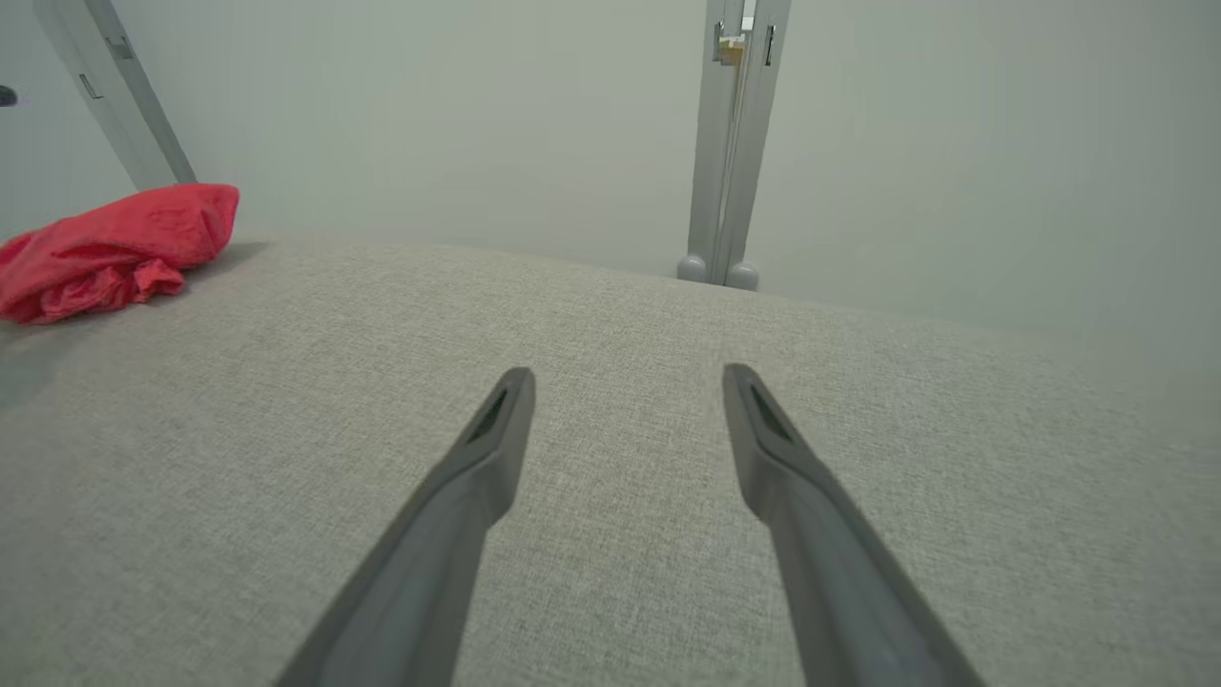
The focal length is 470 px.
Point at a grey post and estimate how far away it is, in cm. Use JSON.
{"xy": [729, 142], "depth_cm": 54.0}
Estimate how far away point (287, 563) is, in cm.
16.9
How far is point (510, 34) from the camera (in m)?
0.549
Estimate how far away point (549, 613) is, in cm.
15.5
